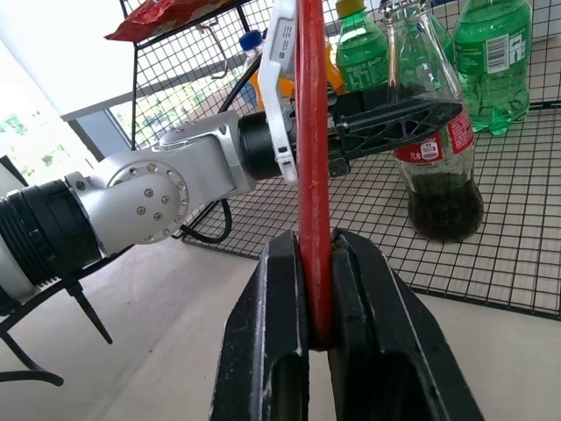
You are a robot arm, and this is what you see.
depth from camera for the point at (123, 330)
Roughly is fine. 33 cm
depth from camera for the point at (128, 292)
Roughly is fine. 38 cm
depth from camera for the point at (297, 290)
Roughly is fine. 7 cm
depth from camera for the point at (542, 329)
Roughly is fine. 20 cm
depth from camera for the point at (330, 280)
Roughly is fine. 7 cm
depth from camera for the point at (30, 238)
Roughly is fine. 19 cm
